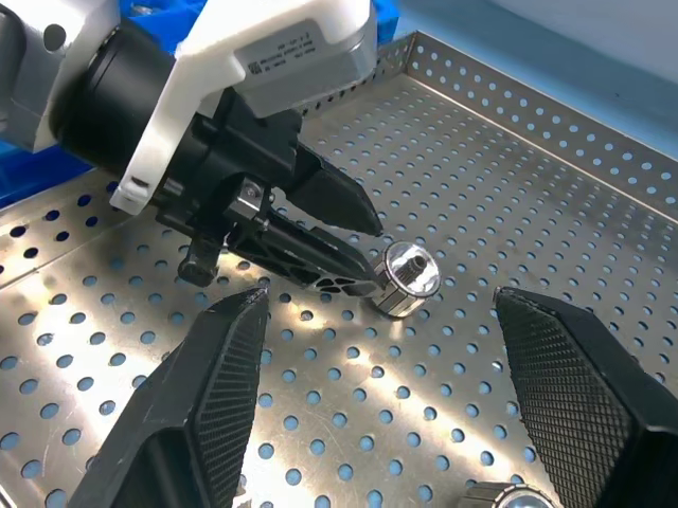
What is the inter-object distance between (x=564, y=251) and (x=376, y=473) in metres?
0.21

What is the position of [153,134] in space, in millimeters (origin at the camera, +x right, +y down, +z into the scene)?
(-57, -36, 129)

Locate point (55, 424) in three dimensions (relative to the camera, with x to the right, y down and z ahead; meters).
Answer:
(-0.112, 0.070, 0.164)

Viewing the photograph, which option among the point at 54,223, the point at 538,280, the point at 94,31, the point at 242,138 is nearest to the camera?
the point at 94,31

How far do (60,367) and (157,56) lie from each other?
0.448 feet

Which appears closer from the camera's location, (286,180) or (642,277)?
(286,180)

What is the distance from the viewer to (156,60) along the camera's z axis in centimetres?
13.4

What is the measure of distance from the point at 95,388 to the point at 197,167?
0.349 feet

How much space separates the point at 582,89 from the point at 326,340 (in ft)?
1.46

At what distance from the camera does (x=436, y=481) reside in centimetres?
18.0

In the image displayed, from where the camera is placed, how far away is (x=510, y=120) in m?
0.38

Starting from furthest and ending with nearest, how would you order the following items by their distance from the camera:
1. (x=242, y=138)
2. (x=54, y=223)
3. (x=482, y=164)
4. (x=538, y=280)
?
(x=482, y=164) > (x=538, y=280) > (x=54, y=223) > (x=242, y=138)

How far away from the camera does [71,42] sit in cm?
11.2

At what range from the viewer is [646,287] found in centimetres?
28.4

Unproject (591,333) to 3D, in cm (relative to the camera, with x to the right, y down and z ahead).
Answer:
(4.5, 1.5, 7.3)

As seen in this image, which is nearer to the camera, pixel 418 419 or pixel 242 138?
pixel 242 138

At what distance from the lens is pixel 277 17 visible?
0.326 ft

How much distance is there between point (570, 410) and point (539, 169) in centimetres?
32.4

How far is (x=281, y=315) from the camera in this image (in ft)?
0.70

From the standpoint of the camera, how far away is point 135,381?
0.18 m

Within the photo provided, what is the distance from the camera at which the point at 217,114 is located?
143mm

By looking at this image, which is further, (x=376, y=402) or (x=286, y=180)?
(x=376, y=402)

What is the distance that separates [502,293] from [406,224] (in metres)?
0.18
